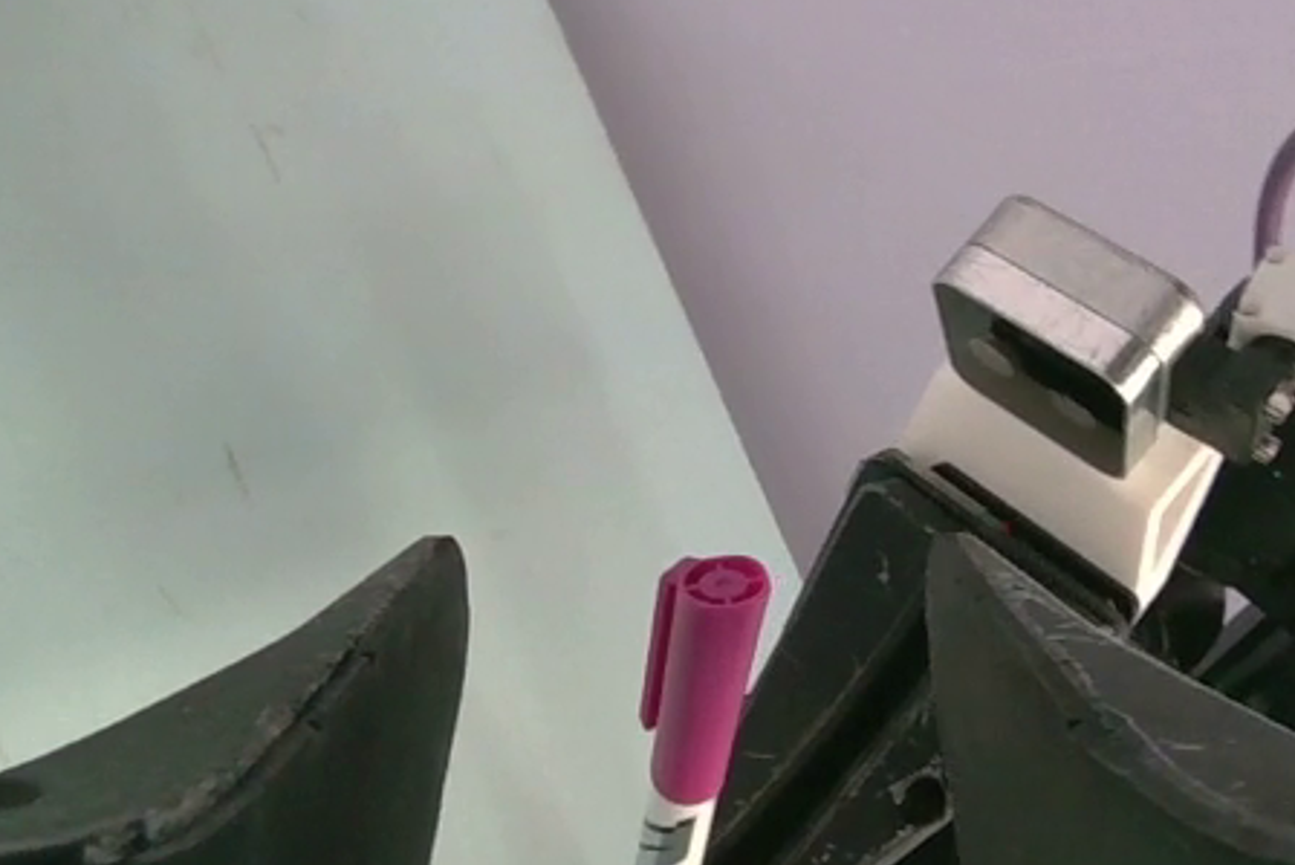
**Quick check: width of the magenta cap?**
1.4cm.

